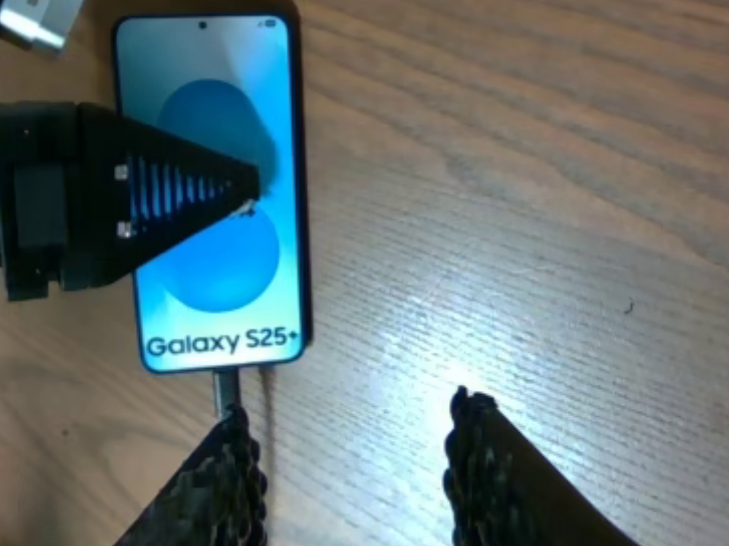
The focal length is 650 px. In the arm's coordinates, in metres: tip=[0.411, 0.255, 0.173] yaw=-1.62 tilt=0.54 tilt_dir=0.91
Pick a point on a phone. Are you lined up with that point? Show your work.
Phone: pixel (207, 67)
Spot straight below the gripper: (536, 263)
Offset right in the picture ≈ -0.132 m
Offset up in the picture ≈ 0.077 m
Picture right, in the arm's axes = (cos(yaw), sin(yaw)) = (cos(-1.62), sin(-1.62)) = (-0.049, -0.999)
Picture up, in the arm's axes = (-sin(yaw), cos(yaw)) = (0.999, -0.049)
Move = offset right × picture right + offset up × picture up = -0.132 × (-0.049, -0.999) + 0.077 × (0.999, -0.049) = (0.083, 0.128) m
New position = tip + move = (0.411, 0.255) + (0.083, 0.128) = (0.494, 0.383) m
Length of the move = √(0.083² + 0.128²) = 0.153 m
Lined up (within 0.02 m)? 0.153 ≥ 0.02, so no
